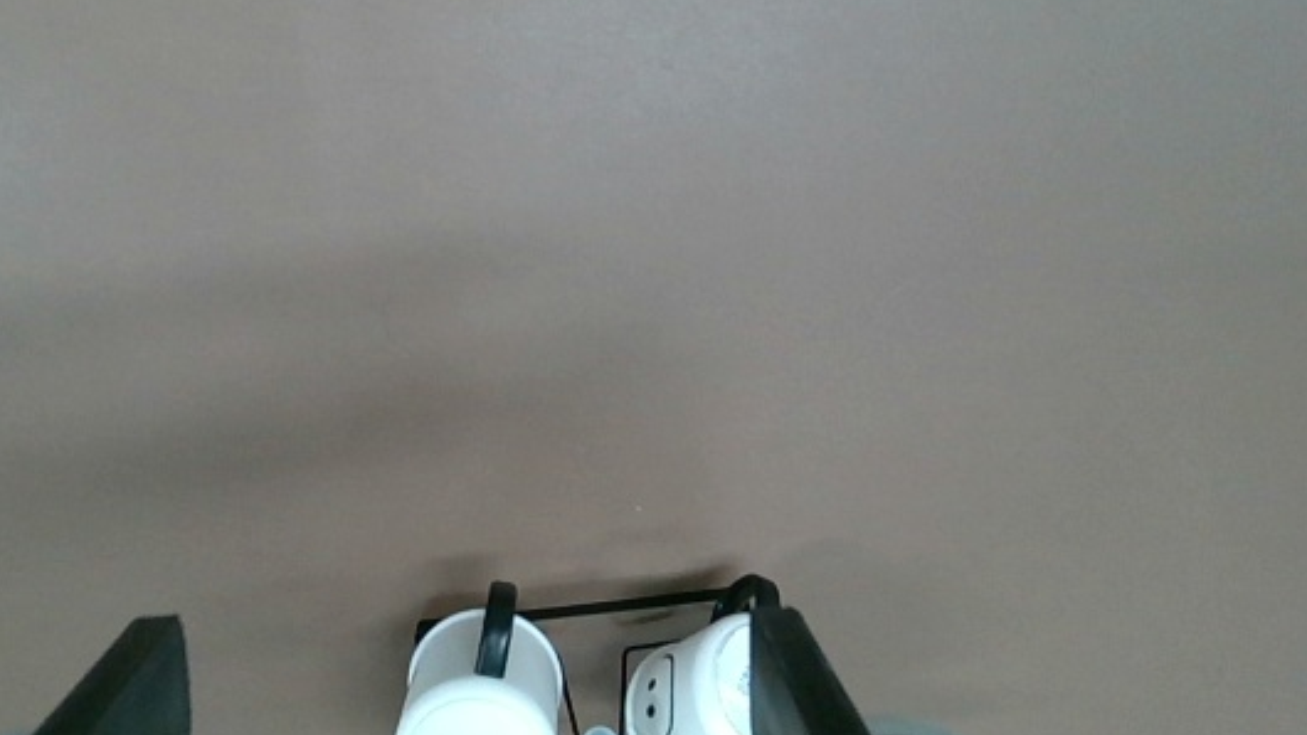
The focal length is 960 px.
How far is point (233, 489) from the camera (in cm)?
62.8
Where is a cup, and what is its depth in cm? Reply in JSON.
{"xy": [482, 714], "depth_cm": 49.8}
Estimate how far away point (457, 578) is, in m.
0.638
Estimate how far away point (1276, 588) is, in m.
0.633
